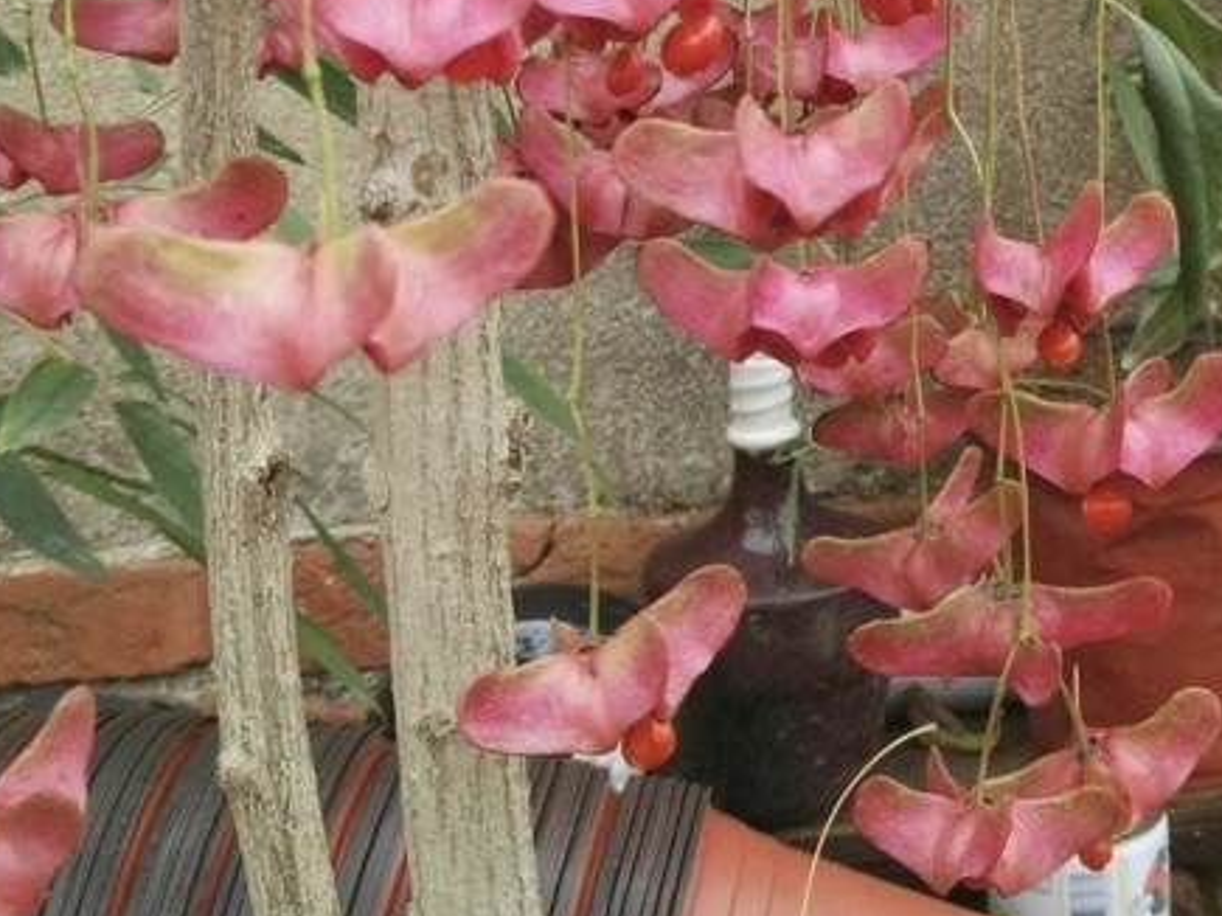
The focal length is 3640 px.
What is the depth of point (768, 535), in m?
1.530
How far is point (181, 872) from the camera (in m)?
1.329
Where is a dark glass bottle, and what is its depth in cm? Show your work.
Pixel: (785, 630)
Opposite edges: (757, 361), (785, 827)
Size in the image = √((785 - 757)² + (827 - 361)²) = 467 px
Real size ≈ 19.6 cm
Distance = focal length · real size / size in the image = 3640 · 19.6 / 467 = 152.8 cm
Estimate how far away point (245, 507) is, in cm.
97.7
